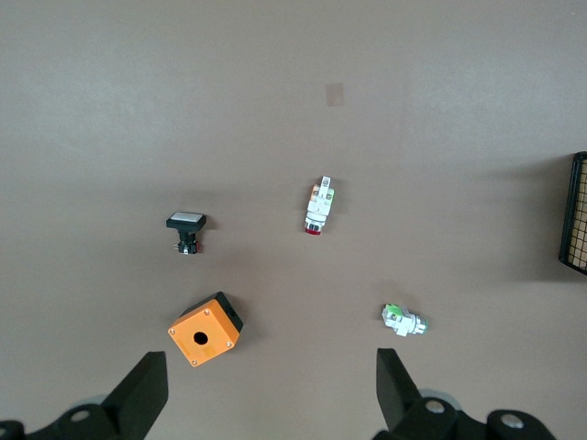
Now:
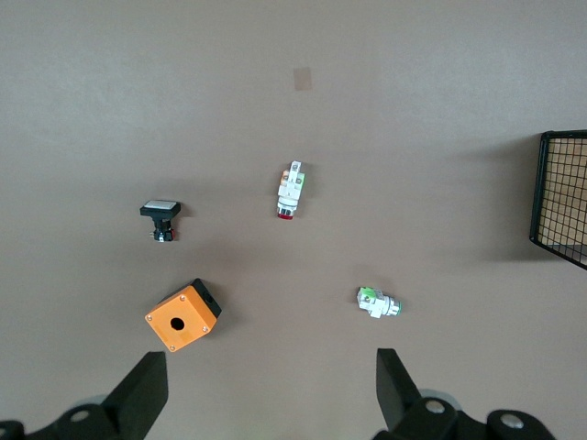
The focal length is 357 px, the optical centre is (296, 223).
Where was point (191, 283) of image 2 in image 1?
[214, 297]
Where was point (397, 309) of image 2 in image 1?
[423, 327]
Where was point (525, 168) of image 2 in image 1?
[556, 188]
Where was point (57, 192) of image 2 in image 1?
[82, 202]
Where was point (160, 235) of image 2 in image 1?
[185, 247]
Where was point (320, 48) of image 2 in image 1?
[353, 64]
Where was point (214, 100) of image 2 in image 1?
[244, 113]
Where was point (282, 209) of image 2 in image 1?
[310, 224]
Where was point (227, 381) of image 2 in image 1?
[246, 396]
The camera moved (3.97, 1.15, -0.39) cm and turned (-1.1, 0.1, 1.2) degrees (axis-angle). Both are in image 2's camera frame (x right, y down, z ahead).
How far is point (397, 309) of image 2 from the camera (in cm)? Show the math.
In image 1: (423, 327)
Lens distortion: small
Corrected for the turn = (423, 327) rotated by (1.1, -0.1, -1.2) degrees = (424, 317)
Shift in x = 424 - 397 = 27 px
Pixels from centre = 424 - 296 = 128 px
Depth = (focal length · move right - pixels from centre · move ahead) / shift = (357 · 3.97 - 128 · (-0.39)) / 27 = (1417.29 - (-49.92)) / 27 = 1467.21 / 27 = 54.3 cm
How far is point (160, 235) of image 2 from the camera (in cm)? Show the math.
In image 1: (185, 247)
Lens distortion: small
Corrected for the turn = (185, 247) rotated by (1.1, -0.1, -1.2) degrees = (185, 242)
Shift in x = 185 - 160 = 25 px
Pixels from centre = 185 - 296 = -111 px
Depth = (focal length · move right - pixels from centre · move ahead) / shift = (357 · 3.97 - (-111) · (-0.39)) / 25 = (1417.29 - 43.29) / 25 = 1374 / 25 = 55.0 cm
